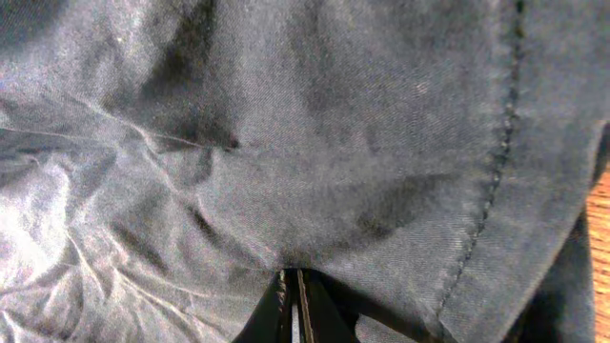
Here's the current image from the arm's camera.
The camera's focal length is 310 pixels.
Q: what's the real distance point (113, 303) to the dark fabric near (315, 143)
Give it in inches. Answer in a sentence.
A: My estimate is 4 inches.
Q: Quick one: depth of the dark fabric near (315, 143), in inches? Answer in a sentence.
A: The depth is 3 inches.
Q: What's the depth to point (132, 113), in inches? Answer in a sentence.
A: It's roughly 4 inches from the lens.
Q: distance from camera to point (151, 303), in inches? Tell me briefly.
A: About 5 inches.
